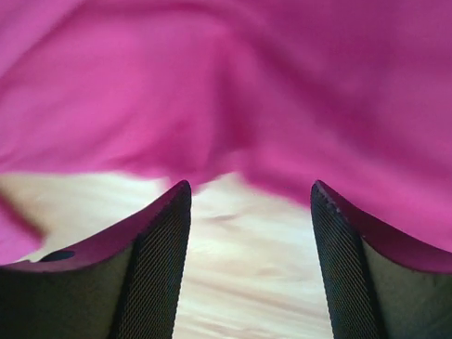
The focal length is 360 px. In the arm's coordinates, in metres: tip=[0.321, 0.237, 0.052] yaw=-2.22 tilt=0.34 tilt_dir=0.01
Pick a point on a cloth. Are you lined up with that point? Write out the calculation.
Cloth: pixel (372, 58)
Where the gripper would land: (266, 144)
Error right in the image ≈ 0.042 m
Error up in the image ≈ 0.048 m
Image right, in the arm's axes = (cos(yaw), sin(yaw)) = (cos(-2.22), sin(-2.22)) = (-0.605, -0.797)
Image up, in the arm's axes = (-sin(yaw), cos(yaw)) = (0.797, -0.605)
Move = error right · image right + error up · image up = 0.042 · (-0.605, -0.797) + 0.048 · (0.797, -0.605) = (0.013, -0.063) m
New position = tip + move = (0.321, 0.237) + (0.013, -0.063) = (0.334, 0.174) m
Distance to move = √(0.013² + (-0.063)²) = 0.064 m
Lined up (within 0.02 m)? 0.064 ≥ 0.02, so no
